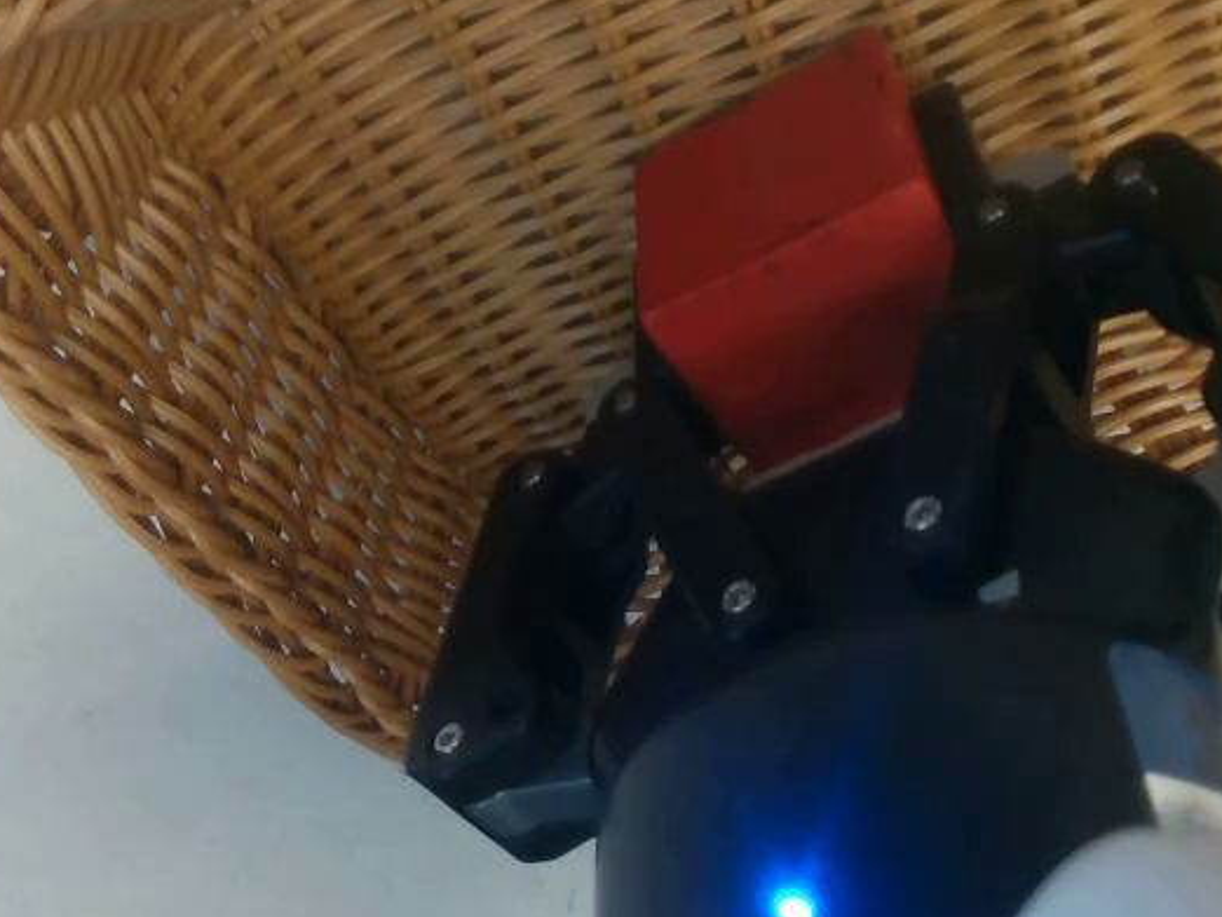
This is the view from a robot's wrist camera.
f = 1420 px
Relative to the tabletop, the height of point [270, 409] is 34 millimetres.
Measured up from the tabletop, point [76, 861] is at 0 millimetres.
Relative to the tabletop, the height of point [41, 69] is 37 millimetres.
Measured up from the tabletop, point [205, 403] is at 43 millimetres.
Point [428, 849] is 0 millimetres above the tabletop.
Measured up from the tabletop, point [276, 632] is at 62 millimetres.
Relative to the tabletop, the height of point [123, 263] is 33 millimetres.
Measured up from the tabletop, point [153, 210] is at 22 millimetres.
